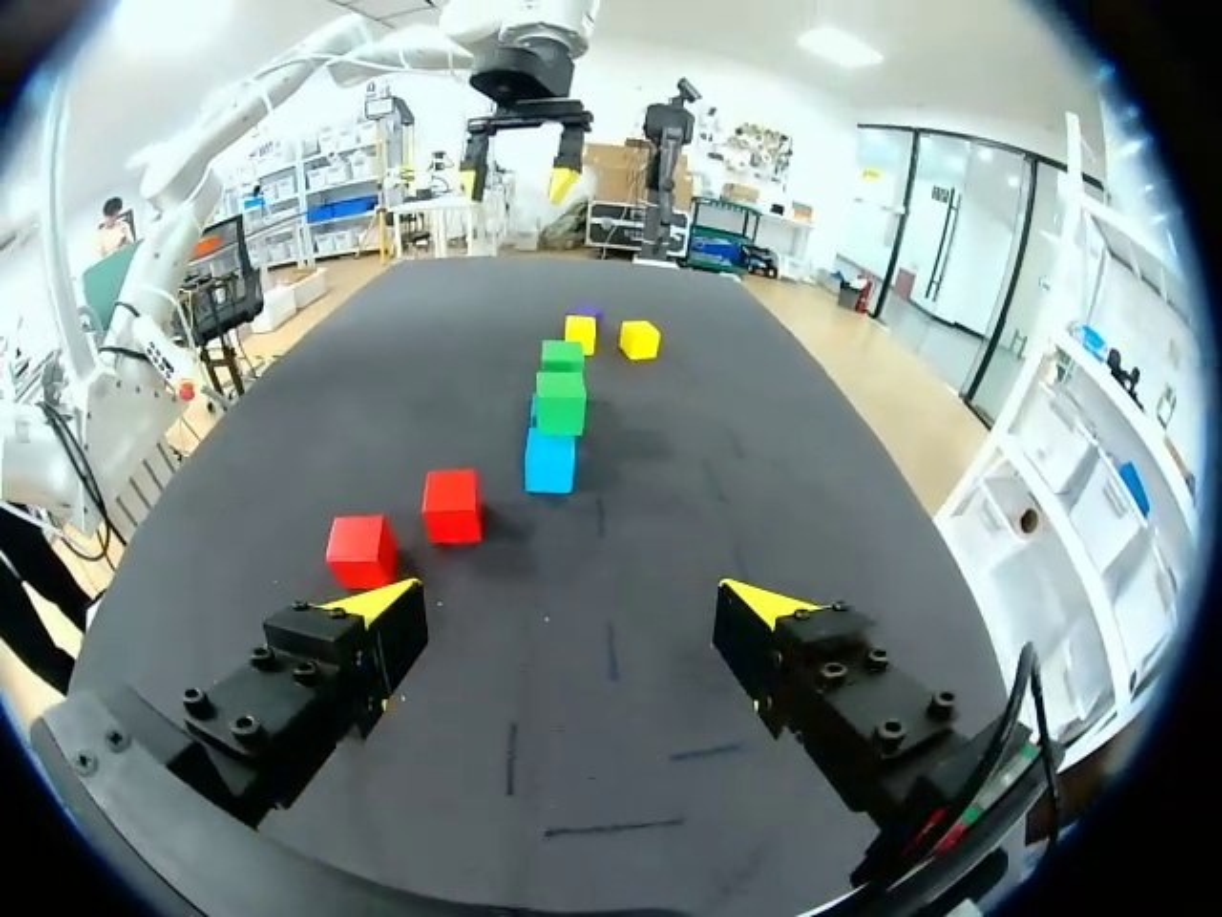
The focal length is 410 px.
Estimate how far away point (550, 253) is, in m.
3.651
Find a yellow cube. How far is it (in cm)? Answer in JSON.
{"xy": [579, 325], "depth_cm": 40.1}
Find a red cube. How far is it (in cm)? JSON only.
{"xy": [451, 491], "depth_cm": 21.3}
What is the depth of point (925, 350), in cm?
278.2
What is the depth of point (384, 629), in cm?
7.7
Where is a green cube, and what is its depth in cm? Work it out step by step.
Pixel: (558, 390)
Edges: (560, 373), (560, 434)
Size in pixels = 434 - 373 = 61 px
Real size: about 3.9 cm
Distance = focal length * real size / size in pixels = 410 * 3.9 / 61 = 26.2 cm
